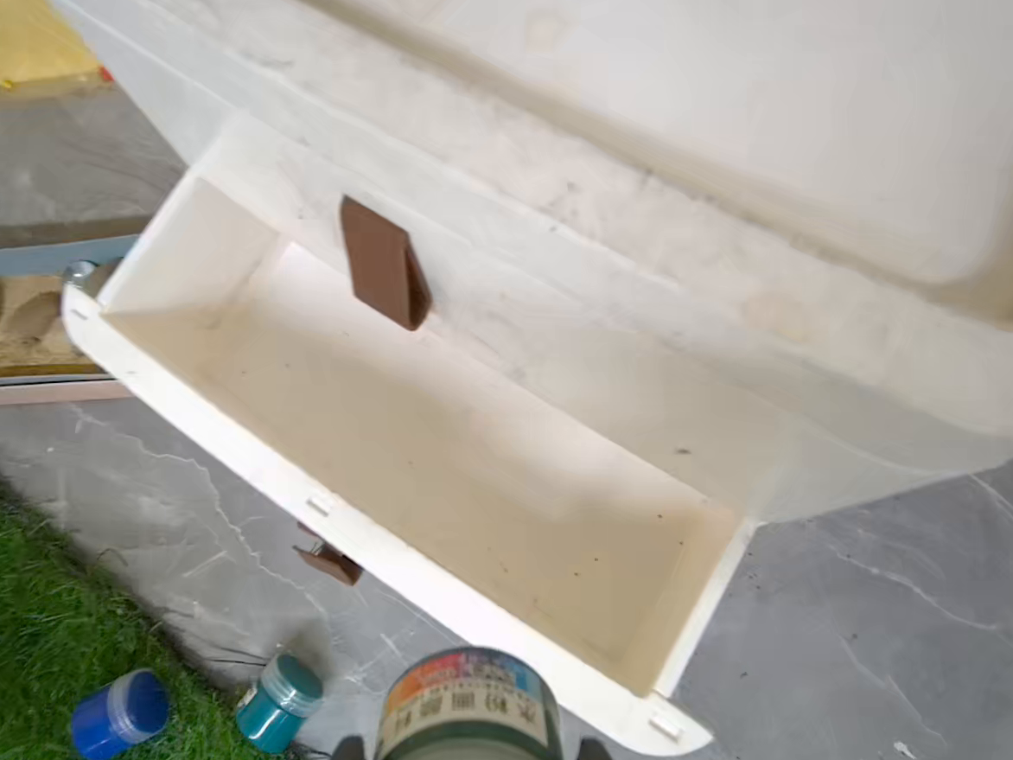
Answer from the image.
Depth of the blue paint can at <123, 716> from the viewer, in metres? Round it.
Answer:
roughly 0.30 m
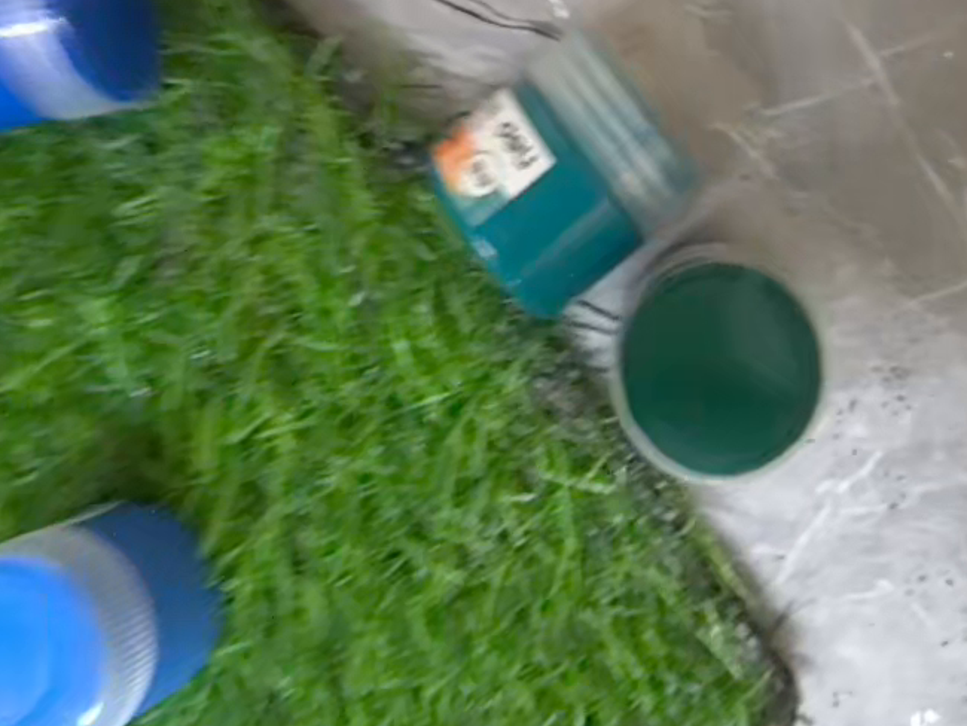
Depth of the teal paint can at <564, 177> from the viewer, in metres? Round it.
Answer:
roughly 0.17 m
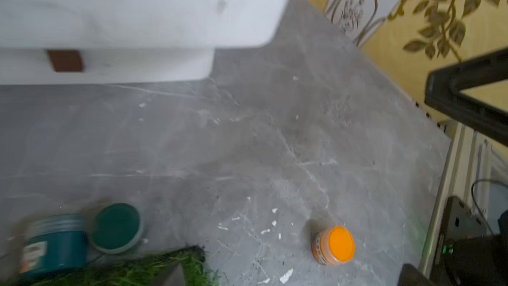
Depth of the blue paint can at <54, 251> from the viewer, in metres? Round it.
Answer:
roughly 0.16 m
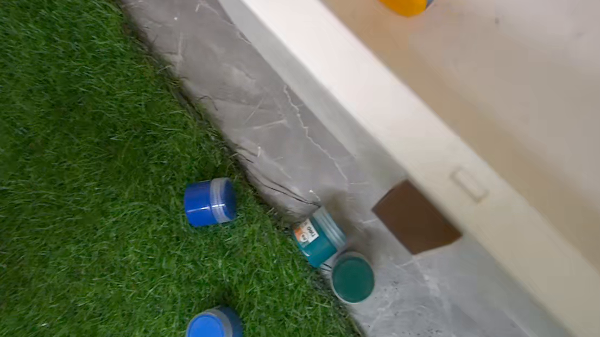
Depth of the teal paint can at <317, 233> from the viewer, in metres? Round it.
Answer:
roughly 0.28 m
